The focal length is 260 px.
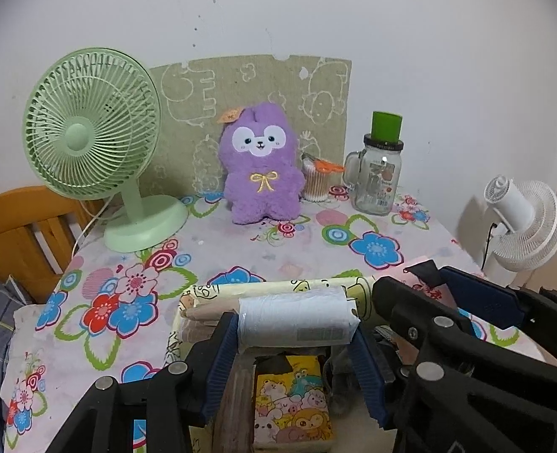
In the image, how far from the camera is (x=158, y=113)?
0.919 ft

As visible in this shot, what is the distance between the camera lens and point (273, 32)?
38.4 centimetres

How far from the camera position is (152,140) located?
29.9 cm

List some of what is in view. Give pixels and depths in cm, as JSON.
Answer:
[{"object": "purple plush", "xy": [259, 169], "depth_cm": 40.6}, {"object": "flowered tablecloth", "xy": [246, 253], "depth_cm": 37.0}, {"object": "yellow cloth basket", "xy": [219, 290], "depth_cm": 17.9}, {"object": "cartoon tissue pack", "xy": [292, 409], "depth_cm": 13.1}]

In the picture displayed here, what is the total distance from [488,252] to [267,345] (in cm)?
74.3

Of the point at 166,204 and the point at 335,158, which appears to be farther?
the point at 335,158

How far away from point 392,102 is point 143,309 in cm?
59.0

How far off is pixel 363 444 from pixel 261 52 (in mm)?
552

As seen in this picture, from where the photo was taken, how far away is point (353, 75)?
17.47 inches

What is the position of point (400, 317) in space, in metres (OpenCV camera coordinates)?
(0.045, 0.033, 0.084)

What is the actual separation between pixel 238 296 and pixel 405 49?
57.5 cm

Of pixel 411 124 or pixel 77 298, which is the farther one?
pixel 411 124

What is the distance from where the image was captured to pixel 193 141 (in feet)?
1.58

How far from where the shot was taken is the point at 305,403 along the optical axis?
0.438 ft

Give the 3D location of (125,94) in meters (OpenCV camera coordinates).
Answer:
(-0.180, -0.160, 0.237)

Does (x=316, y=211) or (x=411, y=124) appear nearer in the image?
(x=316, y=211)

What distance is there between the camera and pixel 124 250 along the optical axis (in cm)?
37.4

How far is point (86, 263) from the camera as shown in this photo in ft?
1.15
